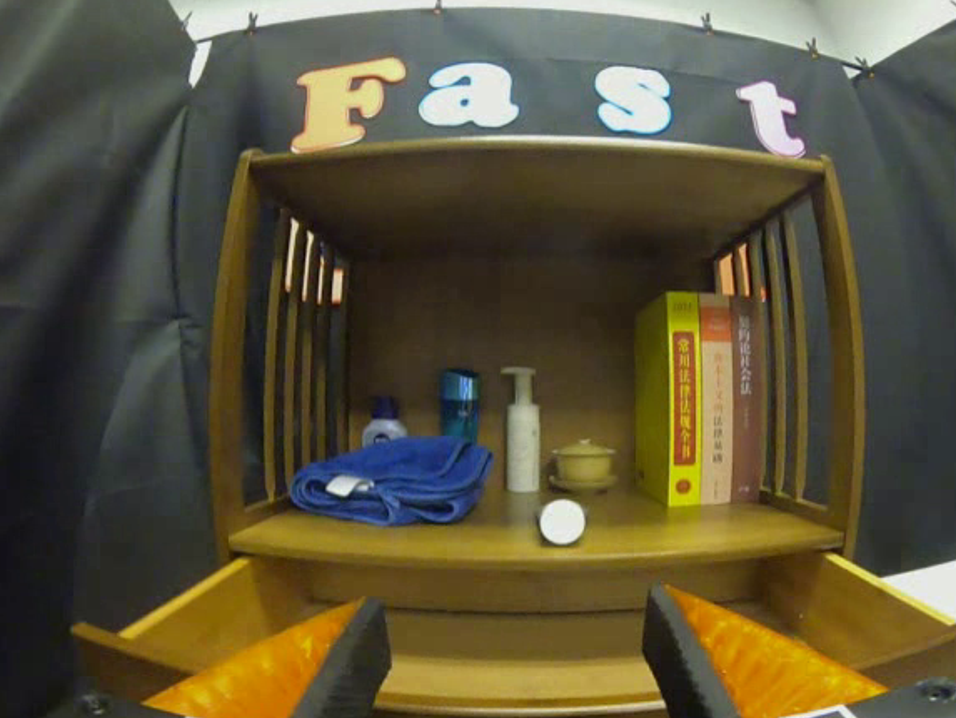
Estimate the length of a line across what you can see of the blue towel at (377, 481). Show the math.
Actual size ≈ 19.7 cm
Edge pixels: (292, 481), (484, 481)
Apparent size = 484 - 292 = 192 px
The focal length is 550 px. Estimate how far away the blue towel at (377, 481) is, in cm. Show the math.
Distance from the camera = focal length · actual size / apparent size = 550 · 19.7 / 192 = 56.4 cm
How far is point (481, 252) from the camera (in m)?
0.739
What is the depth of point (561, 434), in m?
0.761
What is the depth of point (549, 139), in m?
0.436
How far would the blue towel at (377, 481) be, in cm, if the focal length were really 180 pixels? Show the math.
Distance from the camera = focal length · actual size / apparent size = 180 · 19.7 / 192 = 18.5 cm
